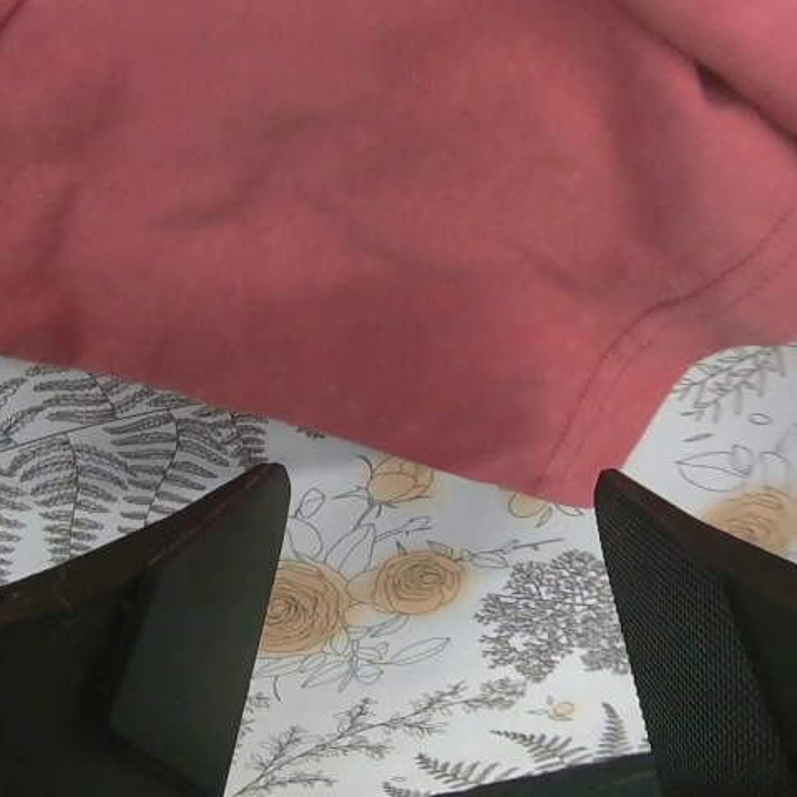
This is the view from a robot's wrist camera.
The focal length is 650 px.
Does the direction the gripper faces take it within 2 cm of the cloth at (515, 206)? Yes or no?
no

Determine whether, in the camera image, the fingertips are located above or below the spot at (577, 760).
above

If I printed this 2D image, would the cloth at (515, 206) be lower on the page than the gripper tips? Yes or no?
no

